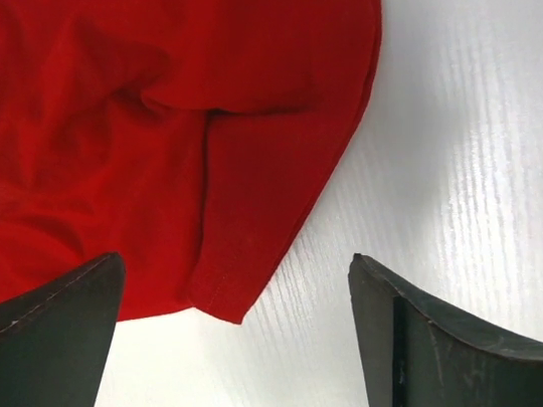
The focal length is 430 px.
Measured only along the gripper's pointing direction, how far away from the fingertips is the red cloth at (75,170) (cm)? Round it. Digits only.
5
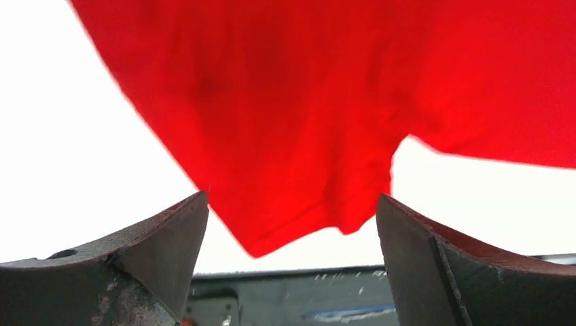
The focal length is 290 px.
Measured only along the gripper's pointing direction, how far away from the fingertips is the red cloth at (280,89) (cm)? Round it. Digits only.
8
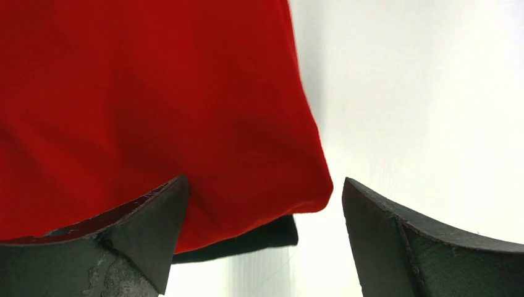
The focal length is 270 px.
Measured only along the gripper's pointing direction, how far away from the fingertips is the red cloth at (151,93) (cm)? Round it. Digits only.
6
